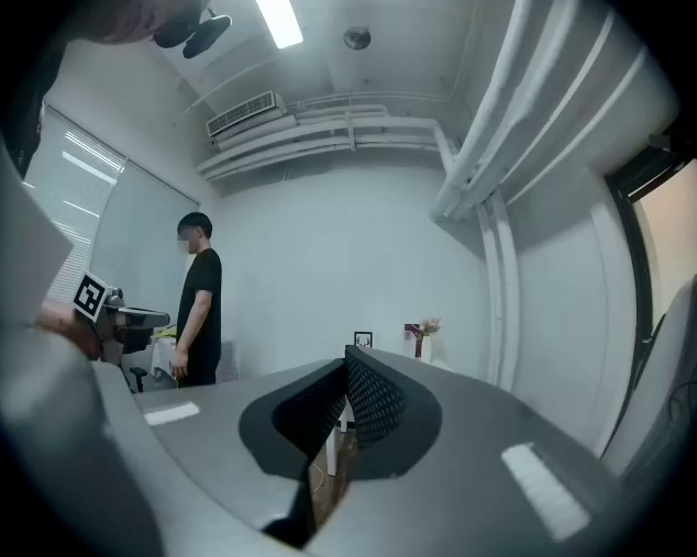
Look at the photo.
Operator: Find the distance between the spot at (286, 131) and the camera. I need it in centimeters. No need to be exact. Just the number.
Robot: 119
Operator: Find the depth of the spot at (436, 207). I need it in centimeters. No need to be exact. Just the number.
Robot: 123
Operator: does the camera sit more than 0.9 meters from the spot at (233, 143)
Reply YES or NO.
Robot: YES
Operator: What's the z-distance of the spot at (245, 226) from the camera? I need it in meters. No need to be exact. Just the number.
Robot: 1.72
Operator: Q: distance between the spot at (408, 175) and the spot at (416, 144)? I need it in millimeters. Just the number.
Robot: 322
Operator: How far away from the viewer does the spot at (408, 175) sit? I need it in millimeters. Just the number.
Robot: 1517
